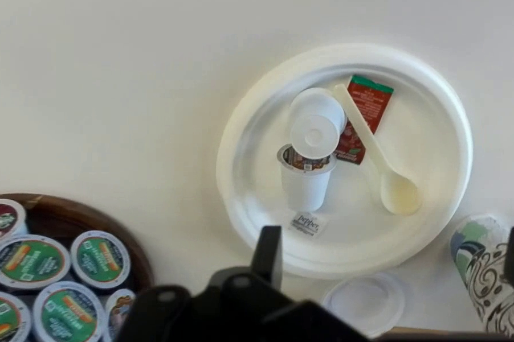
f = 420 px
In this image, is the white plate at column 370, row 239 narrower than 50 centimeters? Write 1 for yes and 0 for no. 1
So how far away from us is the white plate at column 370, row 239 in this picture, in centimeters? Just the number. 41.7
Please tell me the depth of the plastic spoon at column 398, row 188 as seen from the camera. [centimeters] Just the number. 39.1
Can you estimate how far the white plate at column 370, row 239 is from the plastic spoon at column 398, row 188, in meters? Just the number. 0.062
